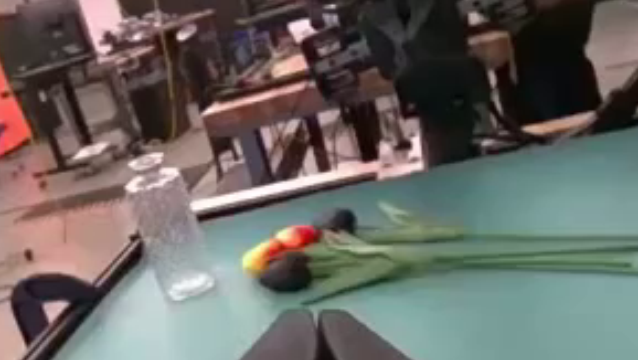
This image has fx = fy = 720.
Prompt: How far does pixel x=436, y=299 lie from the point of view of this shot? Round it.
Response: 53 cm

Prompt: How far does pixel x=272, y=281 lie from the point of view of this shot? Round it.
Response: 61 cm

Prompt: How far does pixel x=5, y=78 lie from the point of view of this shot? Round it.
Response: 488 cm

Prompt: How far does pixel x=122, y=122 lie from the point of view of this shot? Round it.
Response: 514 cm

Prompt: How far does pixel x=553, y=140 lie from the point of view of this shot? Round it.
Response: 76 cm

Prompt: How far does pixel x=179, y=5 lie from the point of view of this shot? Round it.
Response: 502 cm

